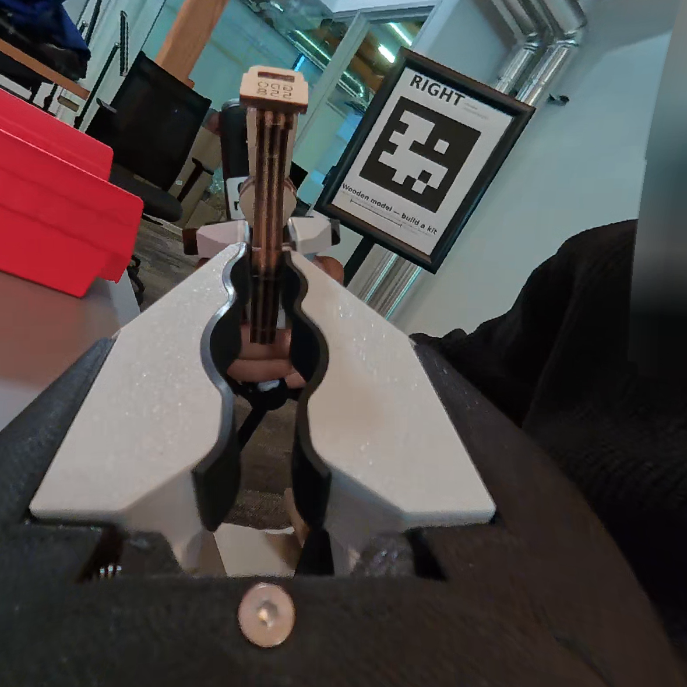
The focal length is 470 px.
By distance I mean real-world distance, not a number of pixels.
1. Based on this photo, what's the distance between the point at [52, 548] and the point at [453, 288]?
10.2 feet
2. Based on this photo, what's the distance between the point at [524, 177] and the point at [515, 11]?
3.2 feet
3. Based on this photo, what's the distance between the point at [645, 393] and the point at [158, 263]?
10.2 feet
